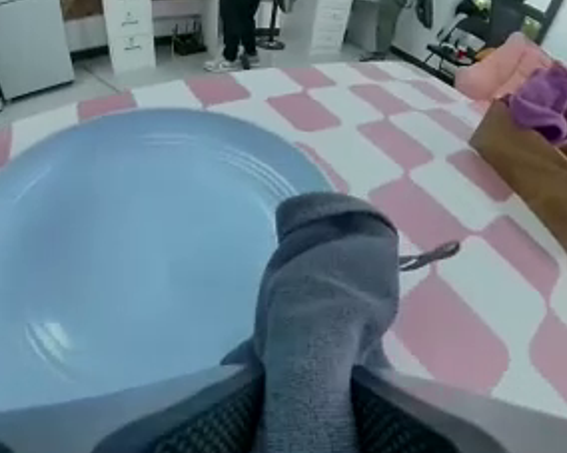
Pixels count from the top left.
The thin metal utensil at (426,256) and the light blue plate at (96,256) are twenty-three centimetres apart.
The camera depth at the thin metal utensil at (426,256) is twenty-one centimetres.
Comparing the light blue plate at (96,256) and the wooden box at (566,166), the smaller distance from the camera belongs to the light blue plate.
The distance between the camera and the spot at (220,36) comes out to two hundred thirty-four centimetres.
